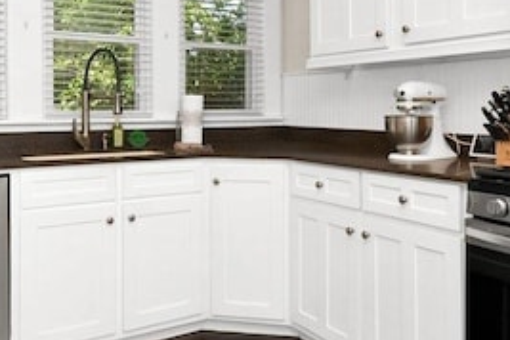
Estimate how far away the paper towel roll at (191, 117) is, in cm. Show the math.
Edge pixels: (192, 94), (190, 146)
True size ≈ 30.6 cm
Size in pixels = √((192 - 190)² + (146 - 94)²) = 52 px
Focal length ≈ 610 px
Depth = focal length · true size / size in pixels = 610 · 30.6 / 52 = 359.0 cm
